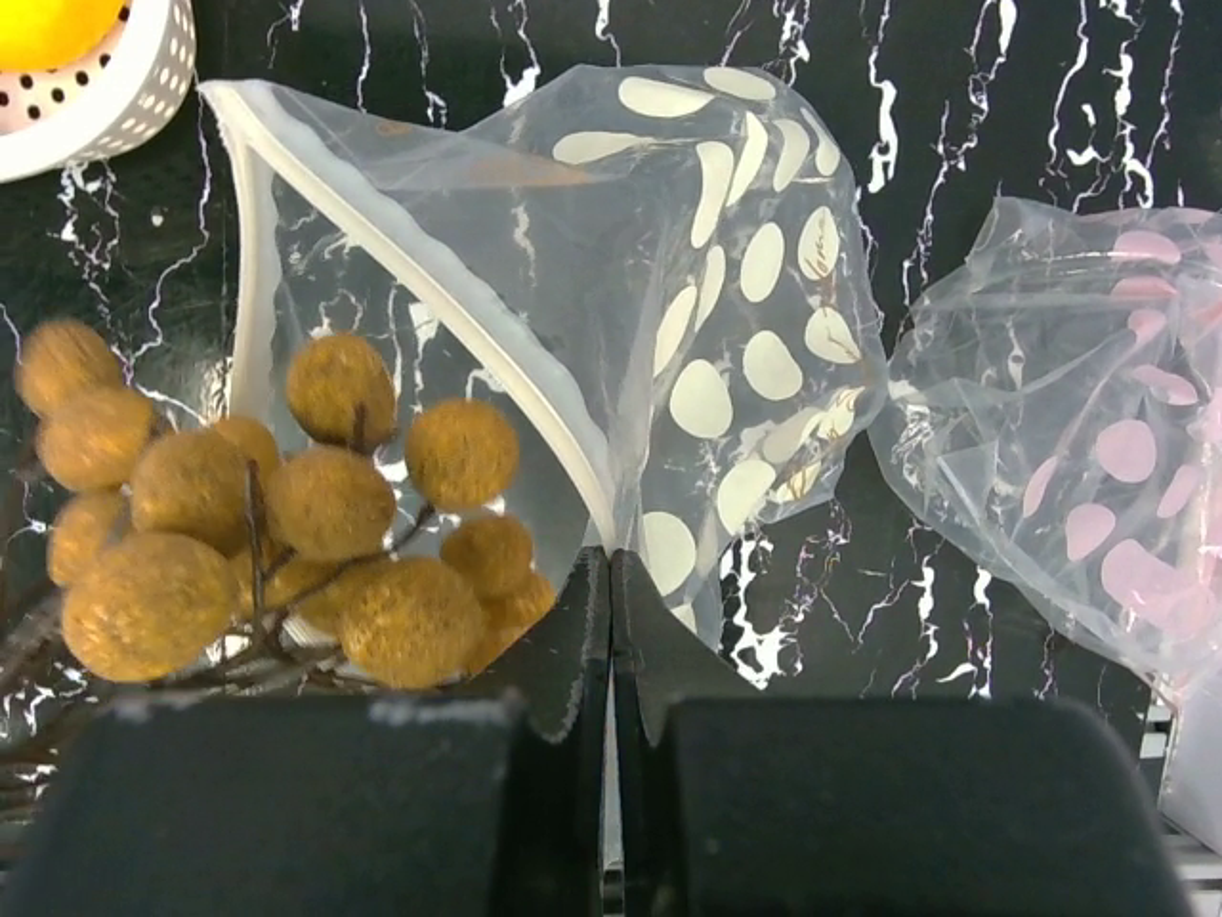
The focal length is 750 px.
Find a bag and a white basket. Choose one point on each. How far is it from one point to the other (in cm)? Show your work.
Bag: at (1045, 430), depth ≈ 29.9 cm
White basket: at (121, 94), depth ≈ 24.2 cm
Difference in the image plane ≈ 35.1 cm
Depth difference = 29.9 - 24.2 = 5.7 cm
Total distance = √(difference in the image plane² + depth difference²) = √(35.1² + 5.7²) = 35.6 cm
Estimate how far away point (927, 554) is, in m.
0.403
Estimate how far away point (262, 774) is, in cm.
3.2
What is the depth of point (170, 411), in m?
0.339
